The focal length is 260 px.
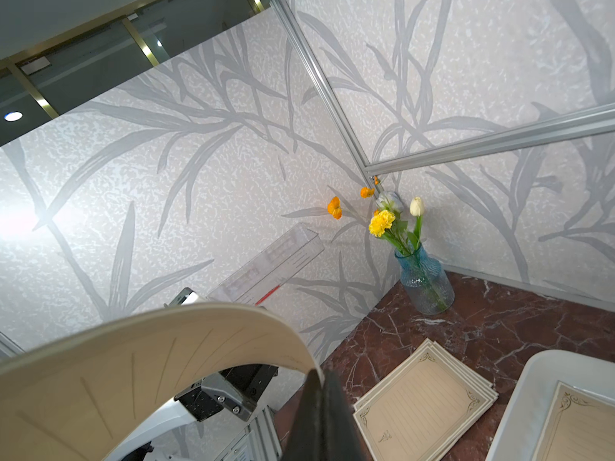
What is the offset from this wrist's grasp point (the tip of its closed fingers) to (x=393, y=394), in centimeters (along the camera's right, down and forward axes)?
(20.8, 32.7, 53.4)

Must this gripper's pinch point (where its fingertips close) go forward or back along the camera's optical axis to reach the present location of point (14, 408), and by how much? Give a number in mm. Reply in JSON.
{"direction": "back", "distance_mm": 31}

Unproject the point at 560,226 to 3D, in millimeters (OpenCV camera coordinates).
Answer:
(534, -8, 517)

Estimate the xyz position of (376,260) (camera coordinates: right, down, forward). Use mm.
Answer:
(263, 106, 974)

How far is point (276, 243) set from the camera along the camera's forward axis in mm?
830

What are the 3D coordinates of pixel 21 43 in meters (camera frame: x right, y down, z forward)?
(-1.889, -1.161, 1.828)

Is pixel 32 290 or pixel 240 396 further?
pixel 32 290

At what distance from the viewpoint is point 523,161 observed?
19.82 inches

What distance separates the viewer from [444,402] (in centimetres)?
54.5

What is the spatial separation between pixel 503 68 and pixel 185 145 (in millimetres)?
730

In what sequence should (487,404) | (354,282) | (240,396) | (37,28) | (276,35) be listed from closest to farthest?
(240,396) → (487,404) → (276,35) → (354,282) → (37,28)

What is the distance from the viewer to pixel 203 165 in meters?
0.739

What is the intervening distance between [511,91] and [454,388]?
0.573 meters

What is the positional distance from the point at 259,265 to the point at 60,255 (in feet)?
1.532

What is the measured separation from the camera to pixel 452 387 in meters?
0.558

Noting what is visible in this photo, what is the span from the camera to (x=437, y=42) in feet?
1.635

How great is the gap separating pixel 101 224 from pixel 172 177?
0.196 m

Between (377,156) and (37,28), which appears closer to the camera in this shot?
(377,156)

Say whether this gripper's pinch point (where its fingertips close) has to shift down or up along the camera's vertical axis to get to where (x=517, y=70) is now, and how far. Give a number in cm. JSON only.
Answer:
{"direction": "up", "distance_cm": 30.7}

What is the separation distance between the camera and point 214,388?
0.908 feet

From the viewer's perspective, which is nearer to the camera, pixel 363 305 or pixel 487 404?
pixel 487 404

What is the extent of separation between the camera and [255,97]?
771 mm

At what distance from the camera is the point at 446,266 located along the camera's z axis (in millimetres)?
874

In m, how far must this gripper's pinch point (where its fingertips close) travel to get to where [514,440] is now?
0.547

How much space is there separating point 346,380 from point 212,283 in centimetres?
47.1

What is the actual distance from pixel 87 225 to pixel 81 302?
17.8 cm

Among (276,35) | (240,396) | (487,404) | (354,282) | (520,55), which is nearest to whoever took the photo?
(240,396)
